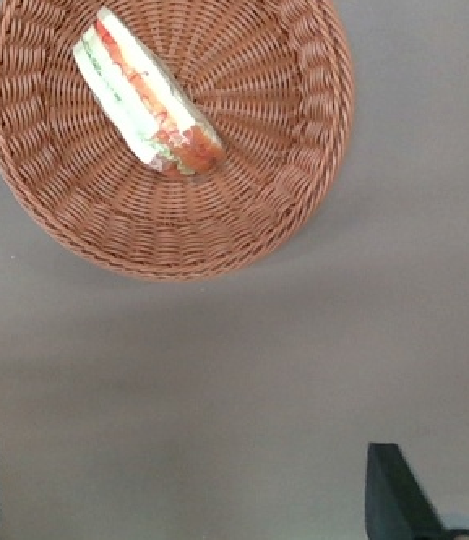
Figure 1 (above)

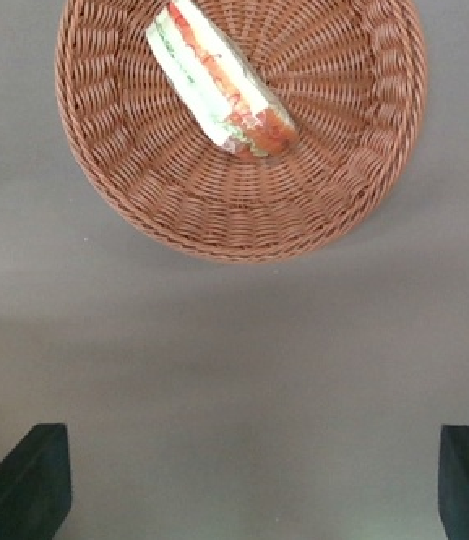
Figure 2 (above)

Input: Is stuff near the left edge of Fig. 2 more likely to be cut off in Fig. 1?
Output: yes
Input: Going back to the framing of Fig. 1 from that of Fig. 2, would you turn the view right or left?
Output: right
